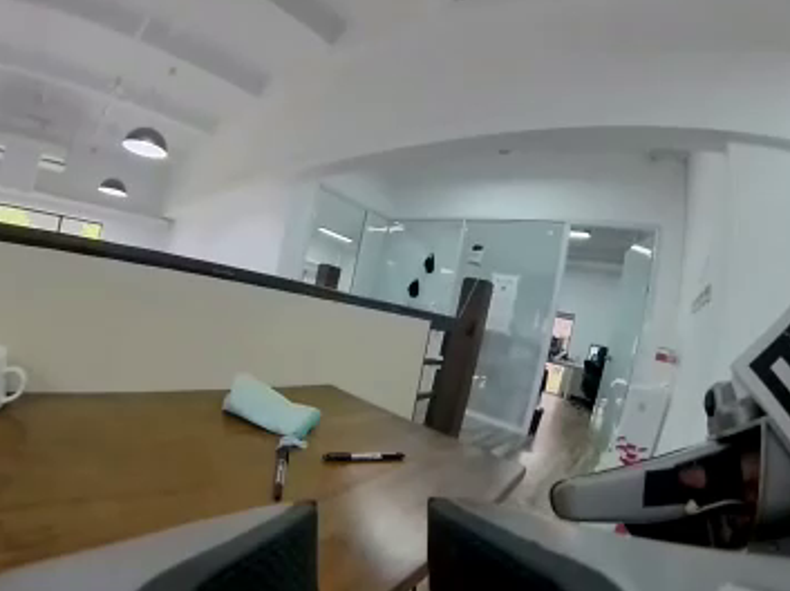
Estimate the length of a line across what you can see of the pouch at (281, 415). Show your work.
True span: about 17.3 cm
Edge pixels: (230, 390), (313, 431)
Span in the image = sqrt((313 - 230)^2 + (431 - 390)^2) = 93 px
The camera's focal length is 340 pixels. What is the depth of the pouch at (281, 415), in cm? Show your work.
Depth = focal length * true span / span in the image = 340 * 17.3 / 93 = 63.2 cm
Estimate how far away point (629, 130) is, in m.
1.394
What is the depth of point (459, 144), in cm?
210.8
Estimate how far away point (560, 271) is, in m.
3.376
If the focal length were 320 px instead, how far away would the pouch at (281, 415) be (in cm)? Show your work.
Depth = focal length * true span / span in the image = 320 * 17.3 / 93 = 59.5 cm
